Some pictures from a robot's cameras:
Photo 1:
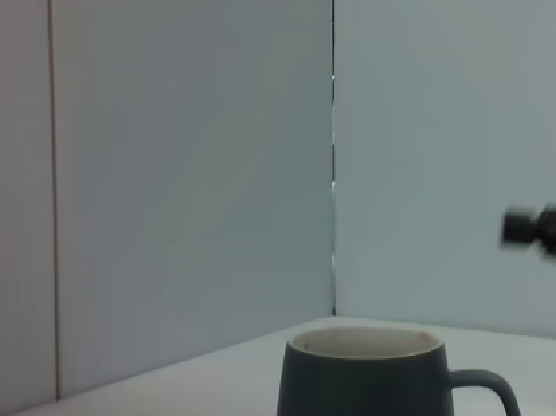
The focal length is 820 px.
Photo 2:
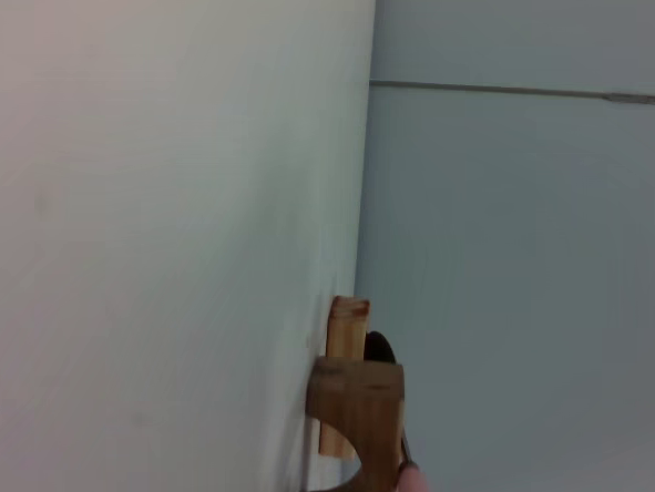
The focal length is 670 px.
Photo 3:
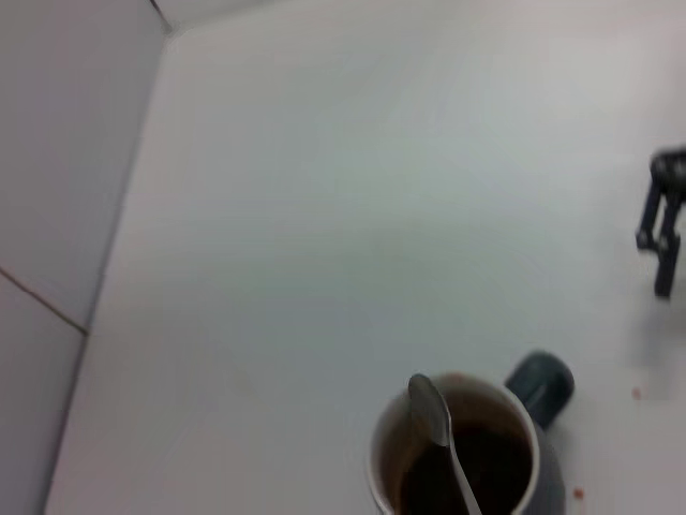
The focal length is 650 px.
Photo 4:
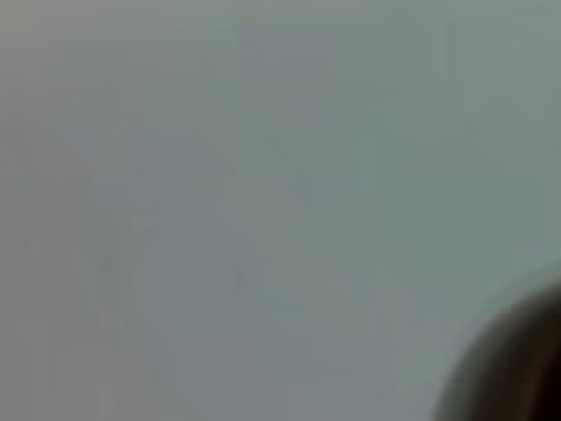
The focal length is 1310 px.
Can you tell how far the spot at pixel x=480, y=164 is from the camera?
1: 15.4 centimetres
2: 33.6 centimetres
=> 2: 33.6 centimetres
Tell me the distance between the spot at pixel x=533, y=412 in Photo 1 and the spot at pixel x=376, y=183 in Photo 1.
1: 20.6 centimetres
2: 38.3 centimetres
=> 2: 38.3 centimetres
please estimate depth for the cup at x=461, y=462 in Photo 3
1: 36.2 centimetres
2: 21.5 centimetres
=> 1: 36.2 centimetres
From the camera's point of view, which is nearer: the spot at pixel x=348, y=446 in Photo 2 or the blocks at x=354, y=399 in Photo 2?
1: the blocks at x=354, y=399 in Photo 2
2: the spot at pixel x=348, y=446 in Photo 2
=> 1: the blocks at x=354, y=399 in Photo 2
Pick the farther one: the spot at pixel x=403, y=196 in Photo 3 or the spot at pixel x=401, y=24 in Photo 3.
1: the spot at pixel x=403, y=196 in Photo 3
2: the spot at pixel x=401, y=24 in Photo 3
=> 2: the spot at pixel x=401, y=24 in Photo 3
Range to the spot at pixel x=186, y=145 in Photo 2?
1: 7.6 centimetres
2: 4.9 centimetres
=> 1: 7.6 centimetres
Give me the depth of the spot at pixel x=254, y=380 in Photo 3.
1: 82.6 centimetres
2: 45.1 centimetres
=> 2: 45.1 centimetres
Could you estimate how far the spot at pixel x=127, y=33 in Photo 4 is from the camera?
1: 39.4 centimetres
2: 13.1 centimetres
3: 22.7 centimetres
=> 1: 39.4 centimetres
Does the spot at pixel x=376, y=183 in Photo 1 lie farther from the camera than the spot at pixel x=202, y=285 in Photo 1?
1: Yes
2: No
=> 1: Yes
